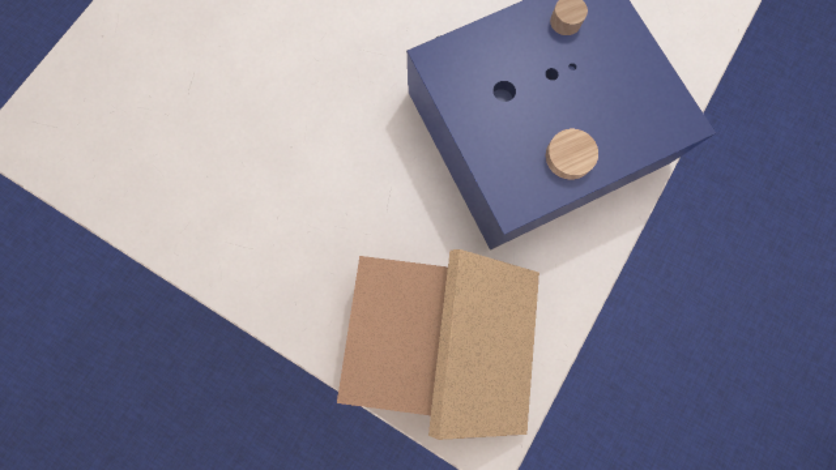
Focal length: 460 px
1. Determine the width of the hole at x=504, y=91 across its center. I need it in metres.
0.021 m
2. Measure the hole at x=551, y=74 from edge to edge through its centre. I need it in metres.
0.013 m
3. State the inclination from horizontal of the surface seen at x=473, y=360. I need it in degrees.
40°
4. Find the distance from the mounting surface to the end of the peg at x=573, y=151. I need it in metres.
0.011 m
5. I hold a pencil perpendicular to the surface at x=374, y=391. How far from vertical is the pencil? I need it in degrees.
0°
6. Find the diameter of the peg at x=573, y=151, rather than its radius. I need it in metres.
0.042 m
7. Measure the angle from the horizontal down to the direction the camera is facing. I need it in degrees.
78°
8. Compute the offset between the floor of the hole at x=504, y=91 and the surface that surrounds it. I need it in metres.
0.016 m
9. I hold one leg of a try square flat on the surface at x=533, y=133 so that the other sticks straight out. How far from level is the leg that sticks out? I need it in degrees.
90°
